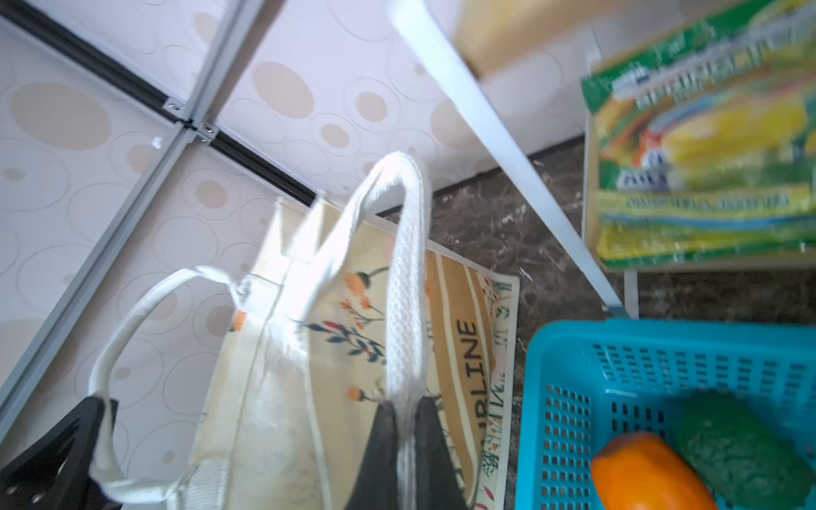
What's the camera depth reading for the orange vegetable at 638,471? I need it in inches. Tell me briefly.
It's roughly 8.3 inches from the lens.
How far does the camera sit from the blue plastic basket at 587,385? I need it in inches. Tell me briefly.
About 11.4 inches.
